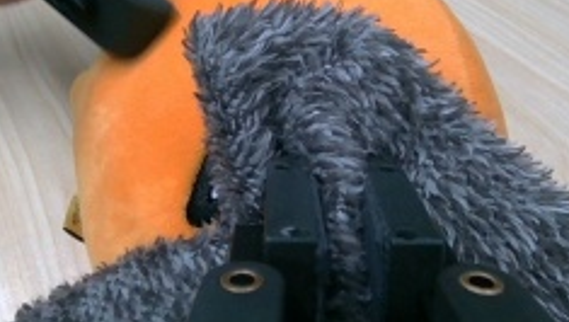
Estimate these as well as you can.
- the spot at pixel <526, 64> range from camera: 26.9 centimetres
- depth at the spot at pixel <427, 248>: 7.1 centimetres
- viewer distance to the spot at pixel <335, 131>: 10.2 centimetres
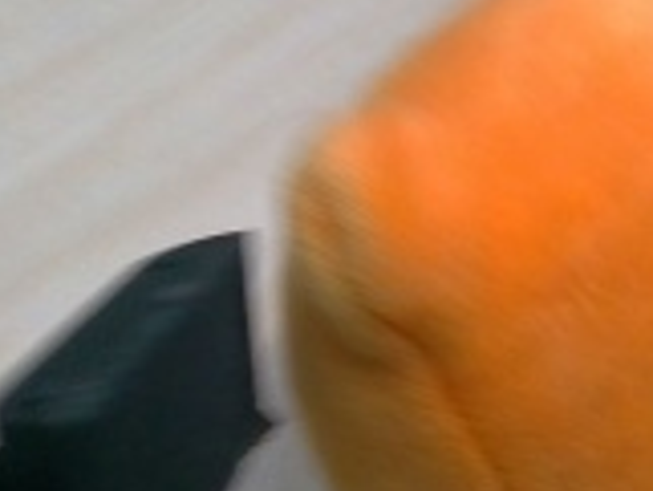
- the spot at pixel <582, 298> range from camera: 8.8 centimetres
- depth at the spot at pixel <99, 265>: 22.3 centimetres
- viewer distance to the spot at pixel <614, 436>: 8.8 centimetres
